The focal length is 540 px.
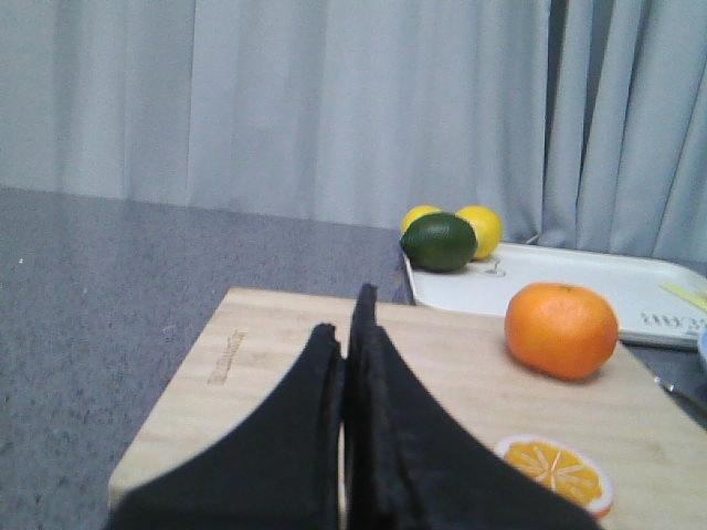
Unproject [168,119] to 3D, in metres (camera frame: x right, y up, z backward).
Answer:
(-0.259, 0.168, -0.759)

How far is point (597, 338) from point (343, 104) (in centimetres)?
50.9

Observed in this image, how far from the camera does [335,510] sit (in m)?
0.069

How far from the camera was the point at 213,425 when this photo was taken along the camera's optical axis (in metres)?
0.282

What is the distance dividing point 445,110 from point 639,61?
0.280m

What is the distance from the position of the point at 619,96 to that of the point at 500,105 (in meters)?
0.164

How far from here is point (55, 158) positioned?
0.773 meters

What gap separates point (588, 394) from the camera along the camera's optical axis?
0.361 meters

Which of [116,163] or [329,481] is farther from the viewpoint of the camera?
[116,163]

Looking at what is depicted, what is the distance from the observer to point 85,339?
38.8cm

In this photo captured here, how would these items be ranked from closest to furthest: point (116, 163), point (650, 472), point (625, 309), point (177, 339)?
point (650, 472) → point (177, 339) → point (625, 309) → point (116, 163)

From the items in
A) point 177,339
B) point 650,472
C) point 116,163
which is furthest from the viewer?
point 116,163

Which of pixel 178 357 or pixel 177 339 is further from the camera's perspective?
pixel 177 339

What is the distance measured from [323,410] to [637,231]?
2.814 ft

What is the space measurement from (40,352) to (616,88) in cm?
75.6

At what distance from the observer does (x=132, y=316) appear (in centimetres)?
43.2

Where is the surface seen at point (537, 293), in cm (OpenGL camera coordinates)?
(13.0, -3.8, -38.7)

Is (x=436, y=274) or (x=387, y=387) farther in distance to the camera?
(x=436, y=274)

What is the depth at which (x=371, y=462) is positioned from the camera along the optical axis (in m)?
0.077

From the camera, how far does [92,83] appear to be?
0.742 m

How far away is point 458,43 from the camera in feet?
2.442

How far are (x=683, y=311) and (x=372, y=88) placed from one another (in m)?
0.469

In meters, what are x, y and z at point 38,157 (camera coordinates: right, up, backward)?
(-0.447, 0.118, -0.773)
